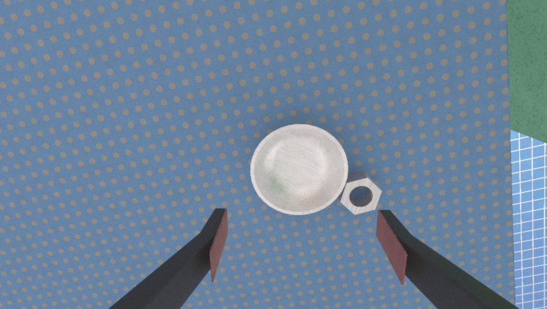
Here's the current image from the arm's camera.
- Report point (x=189, y=123)'s offset above or below the gripper's aim line in the gripper frame.
- Up: 2.1 cm.
- hmm, the nut... left of my hand or right?
- Right.
- If the end effector should aim straight at point (x=100, y=28), what in-plane move is needed?
- Left: 15.6 cm, up: 10.0 cm.
